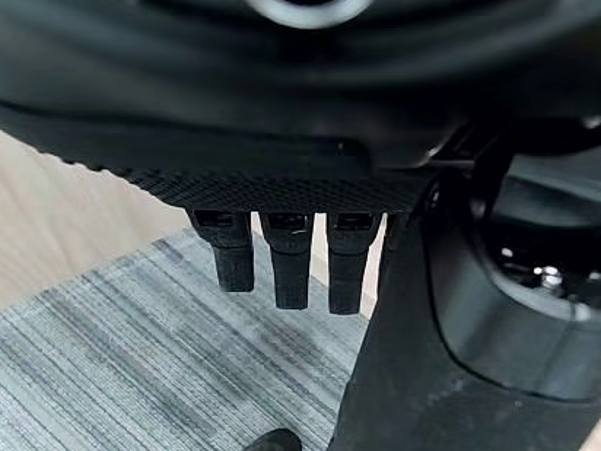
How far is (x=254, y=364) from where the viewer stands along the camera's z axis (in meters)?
0.613

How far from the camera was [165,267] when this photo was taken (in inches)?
26.80

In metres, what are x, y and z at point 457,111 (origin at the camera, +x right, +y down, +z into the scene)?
(0.019, -0.013, 0.054)

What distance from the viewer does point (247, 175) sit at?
0.073 meters

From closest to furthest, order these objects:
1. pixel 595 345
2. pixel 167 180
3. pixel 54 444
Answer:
pixel 595 345 → pixel 167 180 → pixel 54 444

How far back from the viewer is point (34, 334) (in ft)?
2.070

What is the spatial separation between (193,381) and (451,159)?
1.994ft

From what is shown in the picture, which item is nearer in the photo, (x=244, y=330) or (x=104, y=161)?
(x=104, y=161)

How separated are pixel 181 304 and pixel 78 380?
0.549 feet

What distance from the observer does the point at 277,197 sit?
0.089 meters

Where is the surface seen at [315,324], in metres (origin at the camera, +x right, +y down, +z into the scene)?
(0.022, 0.147, 0.643)

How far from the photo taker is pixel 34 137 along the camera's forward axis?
2.66 inches

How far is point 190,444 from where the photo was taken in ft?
1.843

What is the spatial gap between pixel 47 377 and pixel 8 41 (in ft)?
2.193

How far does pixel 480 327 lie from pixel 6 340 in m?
0.732

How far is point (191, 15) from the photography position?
0.166 feet

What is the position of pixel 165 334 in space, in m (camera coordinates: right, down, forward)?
(-0.193, 0.157, 0.631)

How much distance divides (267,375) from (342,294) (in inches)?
19.23

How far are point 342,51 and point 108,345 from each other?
66.2 cm

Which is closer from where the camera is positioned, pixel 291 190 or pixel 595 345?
pixel 595 345

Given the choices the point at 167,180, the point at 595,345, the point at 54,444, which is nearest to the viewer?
the point at 595,345

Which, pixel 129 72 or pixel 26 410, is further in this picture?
pixel 26 410

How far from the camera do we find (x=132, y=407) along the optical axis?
0.584m
